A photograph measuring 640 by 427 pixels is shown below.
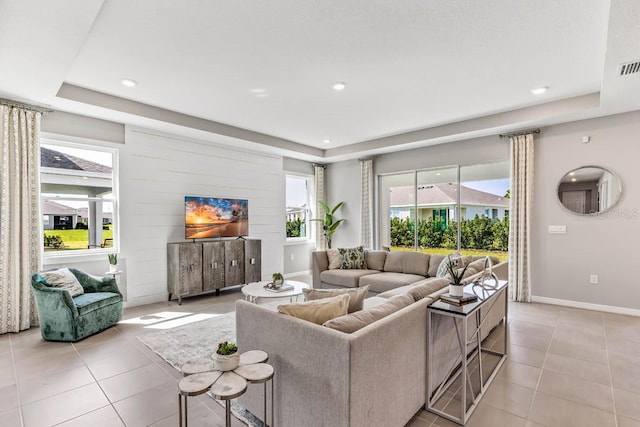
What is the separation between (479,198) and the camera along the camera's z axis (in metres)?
5.71

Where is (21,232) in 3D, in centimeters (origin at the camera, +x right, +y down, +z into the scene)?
(-361, 23, 377)

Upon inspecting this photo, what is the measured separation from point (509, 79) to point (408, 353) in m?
3.34

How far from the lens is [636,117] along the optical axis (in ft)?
13.8

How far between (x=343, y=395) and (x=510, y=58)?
11.2 ft

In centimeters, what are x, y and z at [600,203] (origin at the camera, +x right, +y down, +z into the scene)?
(400, -14, 445)

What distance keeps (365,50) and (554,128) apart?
3.64 m

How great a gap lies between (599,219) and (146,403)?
5859 millimetres

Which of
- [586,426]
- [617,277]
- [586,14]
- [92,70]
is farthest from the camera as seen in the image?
[617,277]

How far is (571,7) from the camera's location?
235 cm

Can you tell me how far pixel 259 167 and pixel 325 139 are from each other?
1488mm

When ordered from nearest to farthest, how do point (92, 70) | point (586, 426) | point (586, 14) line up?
point (586, 426) < point (586, 14) < point (92, 70)

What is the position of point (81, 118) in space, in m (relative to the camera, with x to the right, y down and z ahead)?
(-3.32, -1.32, 4.34)

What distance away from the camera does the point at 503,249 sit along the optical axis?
18.0ft

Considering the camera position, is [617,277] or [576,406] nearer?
[576,406]

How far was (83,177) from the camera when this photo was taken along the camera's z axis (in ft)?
14.7

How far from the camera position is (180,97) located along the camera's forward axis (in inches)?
161

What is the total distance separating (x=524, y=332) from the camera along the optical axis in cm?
364

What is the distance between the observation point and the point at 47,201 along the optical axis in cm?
420

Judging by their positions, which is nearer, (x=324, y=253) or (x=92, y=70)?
(x=92, y=70)

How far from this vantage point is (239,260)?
5.68m

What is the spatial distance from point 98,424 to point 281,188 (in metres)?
5.28

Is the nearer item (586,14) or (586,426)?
(586,426)
